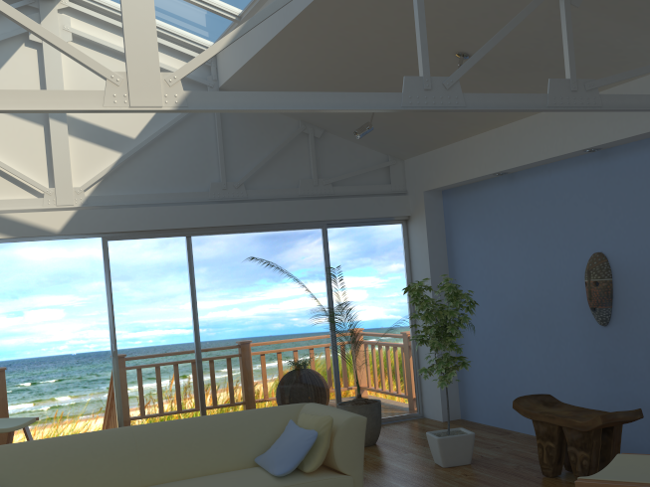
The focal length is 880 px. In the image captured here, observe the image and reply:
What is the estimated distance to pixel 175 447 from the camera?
5.29 m

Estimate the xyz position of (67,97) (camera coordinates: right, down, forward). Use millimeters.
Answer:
(-1065, -601, 3744)

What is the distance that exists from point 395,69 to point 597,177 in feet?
5.46

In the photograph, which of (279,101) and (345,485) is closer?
(279,101)

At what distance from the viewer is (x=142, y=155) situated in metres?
7.85

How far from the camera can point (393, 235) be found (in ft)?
28.5

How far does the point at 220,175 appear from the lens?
8048mm

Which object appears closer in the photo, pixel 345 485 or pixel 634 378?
pixel 345 485

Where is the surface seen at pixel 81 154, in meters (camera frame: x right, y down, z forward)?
(-2.07, -0.75, 7.67)

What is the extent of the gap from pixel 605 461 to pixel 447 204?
3.44 meters

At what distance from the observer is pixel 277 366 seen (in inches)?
320

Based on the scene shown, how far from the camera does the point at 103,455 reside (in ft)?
16.9

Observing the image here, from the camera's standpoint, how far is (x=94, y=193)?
25.2 feet

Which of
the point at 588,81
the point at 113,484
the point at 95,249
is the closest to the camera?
the point at 588,81

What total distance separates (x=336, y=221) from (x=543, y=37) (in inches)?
135

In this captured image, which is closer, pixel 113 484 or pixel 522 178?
pixel 113 484

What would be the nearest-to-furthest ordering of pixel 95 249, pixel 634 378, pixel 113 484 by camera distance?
pixel 113 484
pixel 634 378
pixel 95 249

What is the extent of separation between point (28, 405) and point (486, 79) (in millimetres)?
9937

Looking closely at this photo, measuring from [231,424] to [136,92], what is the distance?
2424 mm

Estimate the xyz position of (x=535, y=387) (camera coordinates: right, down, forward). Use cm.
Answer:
(173, 119, 716)

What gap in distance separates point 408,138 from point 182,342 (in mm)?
2720

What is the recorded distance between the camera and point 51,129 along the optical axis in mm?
7533

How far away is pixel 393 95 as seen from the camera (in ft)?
14.1
